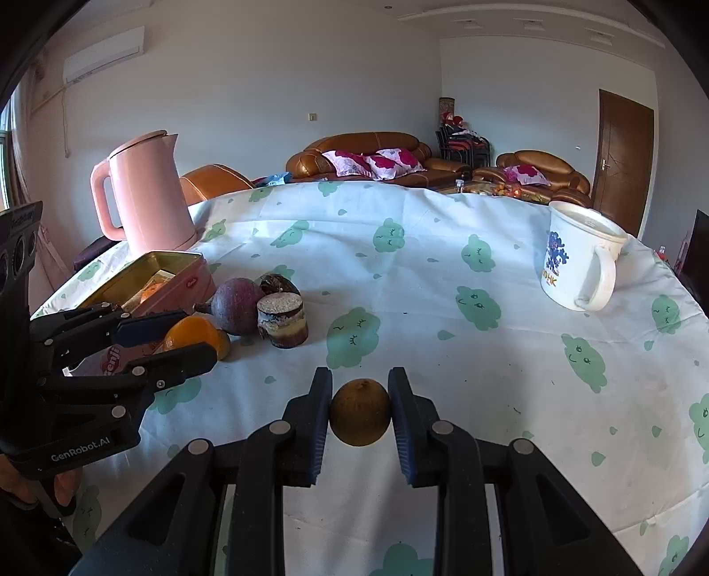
distance from camera to the pink kettle at <149, 191>: 31.7 centimeters
Euclidean the small brown round fruit at <360, 412>–the pink kettle at <149, 191>: 46.4 centimeters
depth reading for the surface at <545, 243>: 29.4 centimeters
distance from the small layered cylinder at <282, 321> to the surface at <521, 157>: 390.4 centimeters
nearer to lens (the white mug at <581, 262> / the small brown round fruit at <360, 412>): the small brown round fruit
the small layered cylinder at <282, 321> range from camera: 19.5 centimeters
